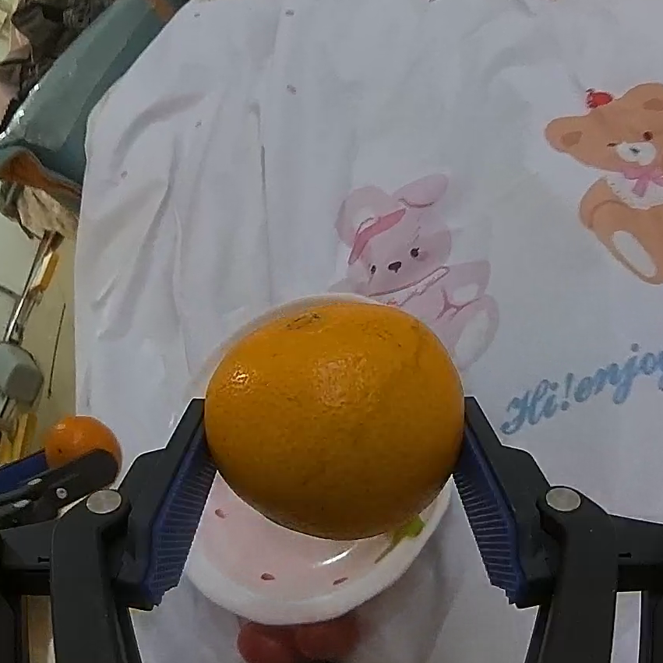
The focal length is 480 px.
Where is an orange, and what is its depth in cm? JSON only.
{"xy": [336, 408], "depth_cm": 9.5}
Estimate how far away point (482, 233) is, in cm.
27.0
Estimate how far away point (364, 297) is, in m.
0.286
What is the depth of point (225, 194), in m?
0.436
